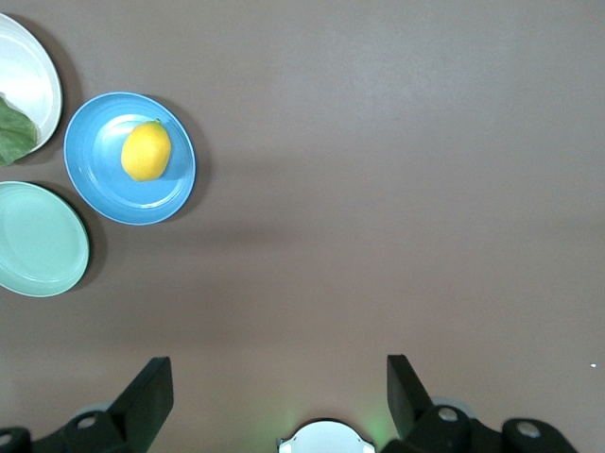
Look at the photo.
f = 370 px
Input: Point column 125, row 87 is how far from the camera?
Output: Maybe 0.544 meters.
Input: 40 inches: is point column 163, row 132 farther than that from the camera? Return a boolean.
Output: False
